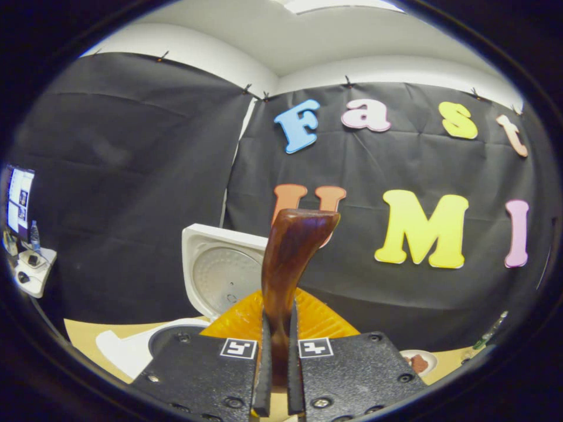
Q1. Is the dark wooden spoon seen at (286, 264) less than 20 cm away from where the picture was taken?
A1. Yes

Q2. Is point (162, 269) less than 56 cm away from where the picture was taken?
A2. No

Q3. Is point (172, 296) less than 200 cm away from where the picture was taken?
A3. Yes

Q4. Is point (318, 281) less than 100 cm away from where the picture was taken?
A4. Yes

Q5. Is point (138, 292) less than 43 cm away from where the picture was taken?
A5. No

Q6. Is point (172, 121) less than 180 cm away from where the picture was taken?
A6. Yes

